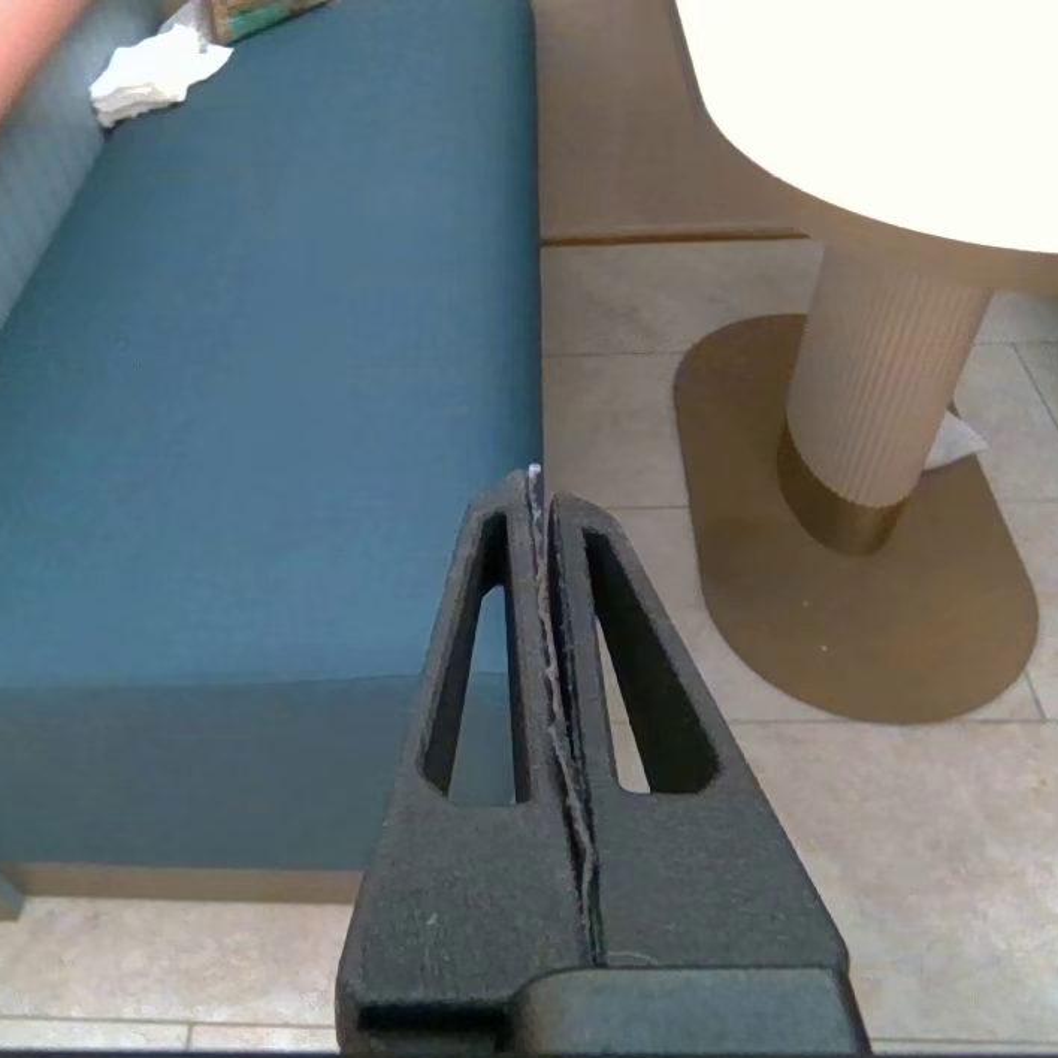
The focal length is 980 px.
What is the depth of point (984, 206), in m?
0.40
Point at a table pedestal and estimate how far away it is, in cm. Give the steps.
Pixel: (864, 573)
Edges: (821, 277), (888, 722)
Size in pixels = √((888 - 821)² + (722 - 277)²) = 450 px
Physical size ≈ 47.9 cm
Depth = focal length · physical size / size in pixels = 980 · 47.9 / 450 = 104.3 cm
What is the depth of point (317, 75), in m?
1.15
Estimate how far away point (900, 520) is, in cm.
118.8
